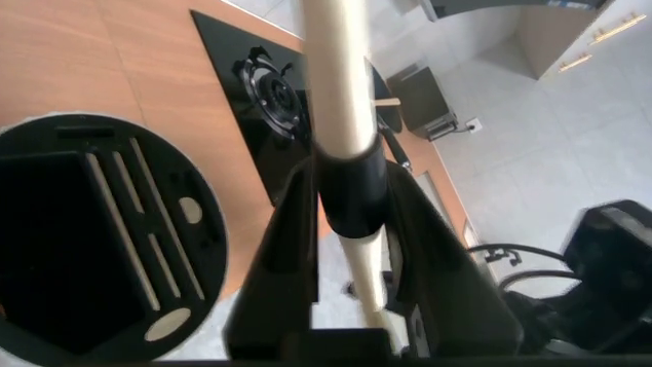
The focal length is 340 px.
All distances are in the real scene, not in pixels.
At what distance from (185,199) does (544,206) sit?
198.5 cm

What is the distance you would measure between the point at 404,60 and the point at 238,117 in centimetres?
111.7

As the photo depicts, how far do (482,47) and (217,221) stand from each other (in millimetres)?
1874

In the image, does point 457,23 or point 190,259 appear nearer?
point 190,259

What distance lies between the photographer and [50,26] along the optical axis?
1.289ft

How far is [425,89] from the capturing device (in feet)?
5.40

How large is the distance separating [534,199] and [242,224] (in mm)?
1754

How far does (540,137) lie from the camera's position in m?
1.71

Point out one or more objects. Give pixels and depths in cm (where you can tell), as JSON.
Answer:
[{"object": "burner", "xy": [268, 90], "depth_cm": 74.5}, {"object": "cream handle", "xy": [337, 69]}]

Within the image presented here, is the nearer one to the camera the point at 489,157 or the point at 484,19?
the point at 484,19

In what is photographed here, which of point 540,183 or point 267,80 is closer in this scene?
point 267,80

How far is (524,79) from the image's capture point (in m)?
1.71

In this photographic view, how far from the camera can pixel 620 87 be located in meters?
1.53

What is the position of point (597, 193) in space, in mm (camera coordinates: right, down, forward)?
(1359, 52, 1629)

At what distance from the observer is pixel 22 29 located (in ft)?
1.19

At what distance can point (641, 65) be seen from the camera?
1492 millimetres

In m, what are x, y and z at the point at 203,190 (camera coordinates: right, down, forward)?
(-0.085, 0.005, 0.230)

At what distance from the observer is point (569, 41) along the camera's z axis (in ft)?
3.60
